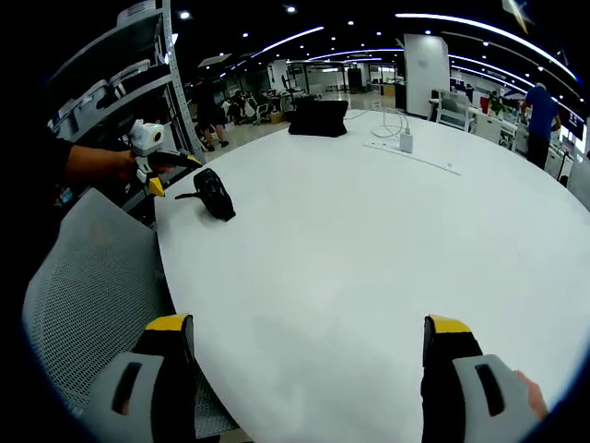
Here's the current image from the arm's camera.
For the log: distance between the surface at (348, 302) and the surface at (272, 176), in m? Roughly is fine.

0.35m

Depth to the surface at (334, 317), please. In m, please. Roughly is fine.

0.19m

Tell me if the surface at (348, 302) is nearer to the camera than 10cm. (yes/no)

no

